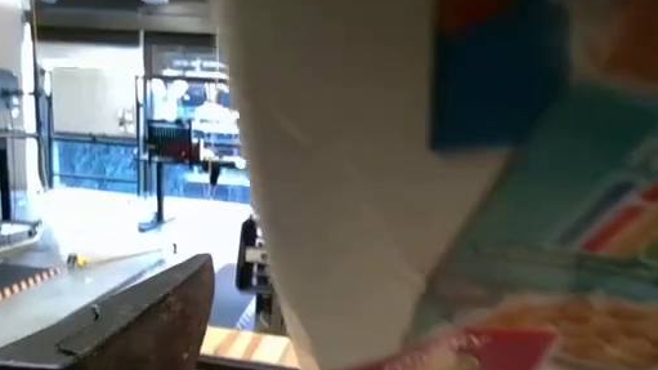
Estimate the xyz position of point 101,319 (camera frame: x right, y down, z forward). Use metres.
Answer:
(-0.038, 0.022, 0.068)

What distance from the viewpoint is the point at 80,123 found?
14.378 feet

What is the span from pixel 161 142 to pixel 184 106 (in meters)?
0.451

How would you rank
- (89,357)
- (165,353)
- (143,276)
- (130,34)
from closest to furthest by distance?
1. (89,357)
2. (165,353)
3. (143,276)
4. (130,34)

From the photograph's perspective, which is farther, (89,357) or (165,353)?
(165,353)

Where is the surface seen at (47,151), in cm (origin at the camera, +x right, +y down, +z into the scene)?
(-298.3, -35.4, 435.9)

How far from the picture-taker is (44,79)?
14.120 feet

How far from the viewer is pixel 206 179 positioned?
15.382 feet

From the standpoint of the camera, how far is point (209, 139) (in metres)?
4.373

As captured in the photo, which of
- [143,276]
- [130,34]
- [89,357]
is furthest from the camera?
[130,34]

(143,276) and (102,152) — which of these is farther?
(102,152)

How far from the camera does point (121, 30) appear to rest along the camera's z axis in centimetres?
432.9

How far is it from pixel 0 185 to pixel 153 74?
1.763m

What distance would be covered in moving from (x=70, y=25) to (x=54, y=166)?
1474 millimetres

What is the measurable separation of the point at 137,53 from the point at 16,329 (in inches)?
119.70

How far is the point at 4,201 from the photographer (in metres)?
3.754

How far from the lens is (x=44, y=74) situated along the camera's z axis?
430.4 cm

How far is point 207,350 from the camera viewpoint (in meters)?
0.668

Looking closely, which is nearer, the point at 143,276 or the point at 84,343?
the point at 84,343

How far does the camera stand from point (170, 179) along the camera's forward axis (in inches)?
182.91

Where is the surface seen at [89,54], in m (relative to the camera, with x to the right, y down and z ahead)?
(-2.494, -1.352, 4.331)

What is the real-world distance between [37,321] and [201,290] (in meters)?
2.925
